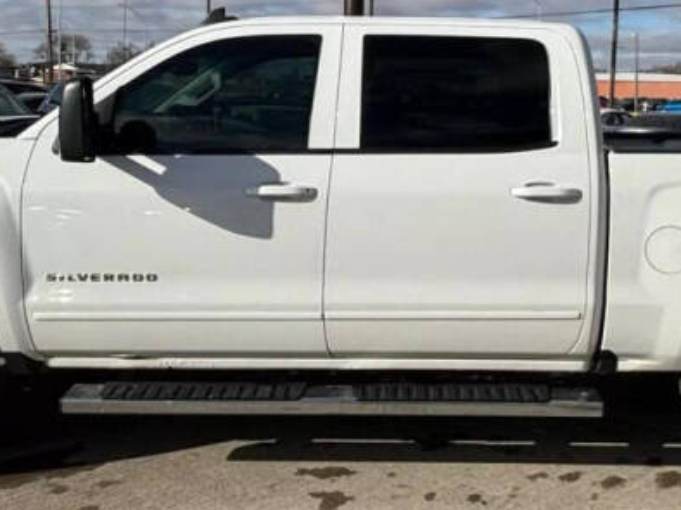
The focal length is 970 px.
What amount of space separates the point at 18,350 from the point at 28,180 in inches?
27.7

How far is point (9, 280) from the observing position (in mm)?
4039

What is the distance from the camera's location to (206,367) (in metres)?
4.10

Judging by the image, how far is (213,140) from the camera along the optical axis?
3.98m

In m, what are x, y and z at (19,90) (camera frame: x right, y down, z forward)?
(-7.63, -3.99, 23.57)

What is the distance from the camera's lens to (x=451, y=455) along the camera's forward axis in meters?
4.49

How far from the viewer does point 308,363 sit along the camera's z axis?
13.3ft

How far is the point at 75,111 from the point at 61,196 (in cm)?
43

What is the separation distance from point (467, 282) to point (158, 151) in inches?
53.4

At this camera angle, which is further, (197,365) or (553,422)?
(553,422)

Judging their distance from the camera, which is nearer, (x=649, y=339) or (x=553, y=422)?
(x=649, y=339)

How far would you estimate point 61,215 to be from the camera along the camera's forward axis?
397 centimetres

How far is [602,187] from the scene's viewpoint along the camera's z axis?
3.80 meters

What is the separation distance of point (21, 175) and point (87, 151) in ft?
1.31

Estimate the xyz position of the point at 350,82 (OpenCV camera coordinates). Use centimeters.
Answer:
(4, -72, 394)

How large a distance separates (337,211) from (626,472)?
174 centimetres

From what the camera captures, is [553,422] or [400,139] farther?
[553,422]

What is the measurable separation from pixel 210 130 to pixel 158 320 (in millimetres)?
795

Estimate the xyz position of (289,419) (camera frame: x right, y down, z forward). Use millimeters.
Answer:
(-241, 800, 4965)

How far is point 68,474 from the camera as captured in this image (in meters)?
4.33

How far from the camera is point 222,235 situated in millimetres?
3938
